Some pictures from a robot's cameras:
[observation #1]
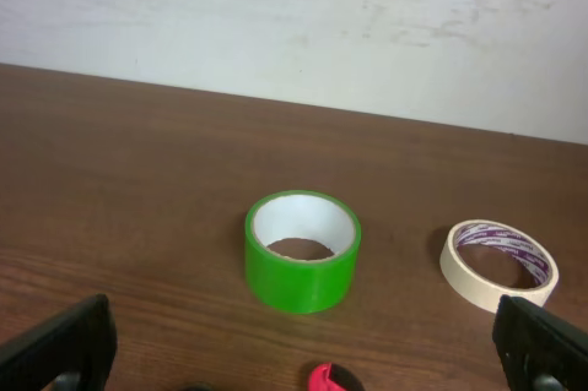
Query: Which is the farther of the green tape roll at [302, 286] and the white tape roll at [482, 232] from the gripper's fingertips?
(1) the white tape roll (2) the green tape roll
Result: 1
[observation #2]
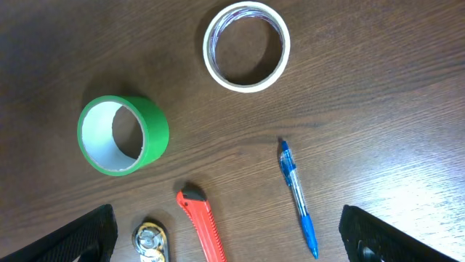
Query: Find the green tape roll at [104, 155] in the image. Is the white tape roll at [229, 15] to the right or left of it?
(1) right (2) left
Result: 1
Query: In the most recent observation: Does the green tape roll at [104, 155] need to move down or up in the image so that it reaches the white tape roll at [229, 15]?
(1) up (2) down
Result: 1
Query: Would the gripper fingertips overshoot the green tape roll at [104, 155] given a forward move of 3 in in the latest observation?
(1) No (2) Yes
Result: 1
